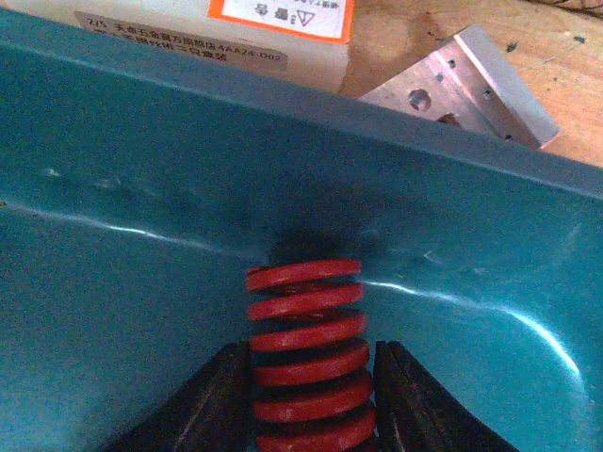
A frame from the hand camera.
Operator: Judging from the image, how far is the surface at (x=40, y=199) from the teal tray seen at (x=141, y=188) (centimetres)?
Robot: It's about 3.5 cm.
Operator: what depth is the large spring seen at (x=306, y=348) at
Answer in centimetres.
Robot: Roughly 8.4 cm.
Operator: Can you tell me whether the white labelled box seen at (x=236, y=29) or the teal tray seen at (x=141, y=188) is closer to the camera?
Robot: the teal tray
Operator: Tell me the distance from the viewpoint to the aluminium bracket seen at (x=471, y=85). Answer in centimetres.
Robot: Depth: 11.5 cm.
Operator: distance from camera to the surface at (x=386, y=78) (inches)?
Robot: Roughly 5.0 in.
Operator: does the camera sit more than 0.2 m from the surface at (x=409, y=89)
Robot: No.
